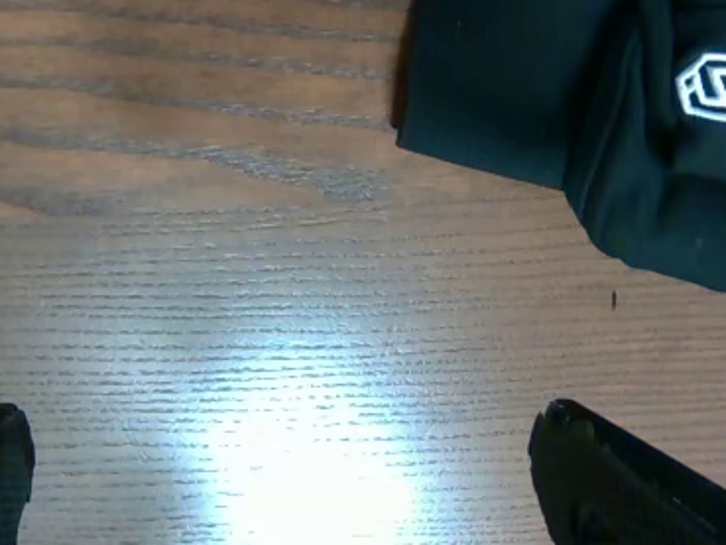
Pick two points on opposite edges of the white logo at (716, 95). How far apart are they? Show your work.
Physical size ≈ 1.6 cm
Endpoints: (712, 119), (725, 54)
Size in the image = √((725 − 712)² + (119 − 54)²) = 66 px
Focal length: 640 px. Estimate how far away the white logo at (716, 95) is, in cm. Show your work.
Depth = focal length × physical size ÷ size in the image = 640 × 1.6 ÷ 66 = 15.5 cm
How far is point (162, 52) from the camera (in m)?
0.18
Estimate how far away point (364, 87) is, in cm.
19.0
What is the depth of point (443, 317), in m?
0.20
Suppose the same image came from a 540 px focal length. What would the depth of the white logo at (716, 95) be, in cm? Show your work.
Depth = focal length × physical size ÷ size in the image = 540 × 1.6 ÷ 66 = 13.1 cm
